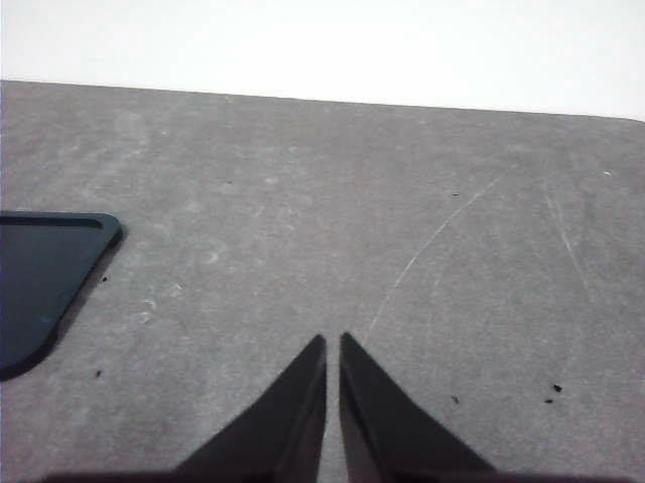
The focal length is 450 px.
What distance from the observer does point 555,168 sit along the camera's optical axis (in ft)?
1.781

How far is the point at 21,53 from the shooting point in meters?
0.664

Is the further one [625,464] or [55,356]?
[55,356]

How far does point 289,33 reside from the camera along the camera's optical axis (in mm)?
652

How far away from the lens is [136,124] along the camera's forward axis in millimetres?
568

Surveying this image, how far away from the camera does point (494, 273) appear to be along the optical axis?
1.176 feet

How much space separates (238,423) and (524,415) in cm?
22.0

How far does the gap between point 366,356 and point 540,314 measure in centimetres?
25.7

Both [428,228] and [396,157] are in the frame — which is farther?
[396,157]

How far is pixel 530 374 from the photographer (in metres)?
0.275

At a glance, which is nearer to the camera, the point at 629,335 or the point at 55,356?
the point at 55,356

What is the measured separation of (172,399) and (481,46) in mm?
634

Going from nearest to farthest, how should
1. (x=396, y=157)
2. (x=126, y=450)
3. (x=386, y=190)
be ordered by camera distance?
(x=126, y=450)
(x=386, y=190)
(x=396, y=157)

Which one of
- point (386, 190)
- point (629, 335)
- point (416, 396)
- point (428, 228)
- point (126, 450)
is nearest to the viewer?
point (126, 450)

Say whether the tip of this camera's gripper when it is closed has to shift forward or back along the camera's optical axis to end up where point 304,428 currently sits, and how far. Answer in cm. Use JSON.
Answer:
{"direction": "back", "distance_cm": 3.9}

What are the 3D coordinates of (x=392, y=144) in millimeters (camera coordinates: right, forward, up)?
(78, 573, 121)

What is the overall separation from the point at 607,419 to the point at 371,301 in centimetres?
15.2

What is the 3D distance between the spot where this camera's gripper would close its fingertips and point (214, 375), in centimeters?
15.7

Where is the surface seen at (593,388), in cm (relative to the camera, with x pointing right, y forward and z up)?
(15.5, 26.9, -8.8)

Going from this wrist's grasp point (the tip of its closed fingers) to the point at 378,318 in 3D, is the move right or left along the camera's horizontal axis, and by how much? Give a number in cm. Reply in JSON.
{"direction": "right", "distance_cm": 3.1}

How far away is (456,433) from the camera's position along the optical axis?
23.8 cm

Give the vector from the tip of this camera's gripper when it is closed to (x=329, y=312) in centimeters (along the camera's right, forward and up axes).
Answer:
(-0.2, 18.5, -2.0)

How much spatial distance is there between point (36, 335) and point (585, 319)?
35.2 cm

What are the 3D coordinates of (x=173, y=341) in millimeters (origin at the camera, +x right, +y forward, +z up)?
(-95, 276, -62)

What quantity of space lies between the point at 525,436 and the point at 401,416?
0.196 meters

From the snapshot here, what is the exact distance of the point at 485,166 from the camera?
0.534 m

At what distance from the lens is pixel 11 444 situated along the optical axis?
0.215 metres
